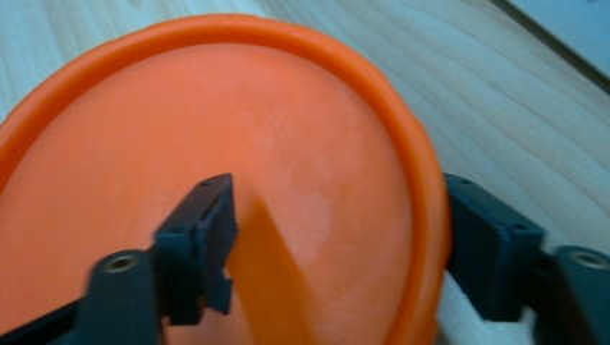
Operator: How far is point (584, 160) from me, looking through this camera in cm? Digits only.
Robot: 11.1
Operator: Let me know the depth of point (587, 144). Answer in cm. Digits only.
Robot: 11.3
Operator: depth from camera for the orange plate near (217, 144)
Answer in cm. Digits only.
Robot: 10.1
